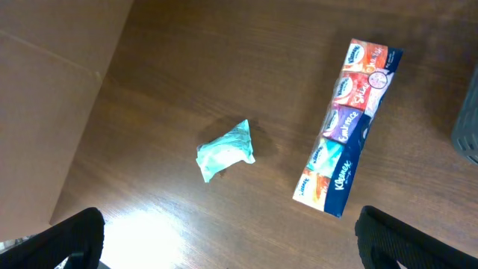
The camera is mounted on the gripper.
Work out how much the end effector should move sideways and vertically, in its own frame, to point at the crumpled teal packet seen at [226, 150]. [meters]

It's 0.023 m to the left and 0.141 m down in the gripper's frame.

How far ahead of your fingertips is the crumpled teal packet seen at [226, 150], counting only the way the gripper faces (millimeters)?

302 mm in the pointing direction.

